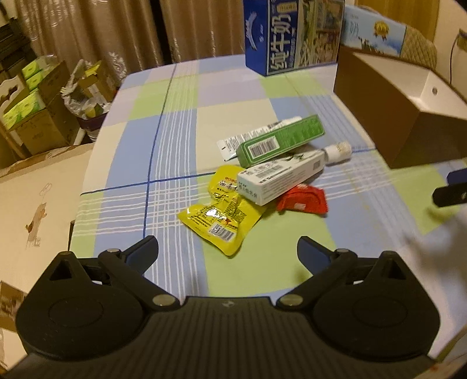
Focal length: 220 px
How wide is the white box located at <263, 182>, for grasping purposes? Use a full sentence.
The true width of the white box located at <263, 182> is 41 millimetres.

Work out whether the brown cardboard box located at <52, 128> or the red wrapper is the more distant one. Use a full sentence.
Out of the brown cardboard box located at <52, 128> and the red wrapper, the one further from the camera is the brown cardboard box.

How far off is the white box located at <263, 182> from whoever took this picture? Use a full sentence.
Looking through the camera, the white box located at <263, 182> is about 225 millimetres away.

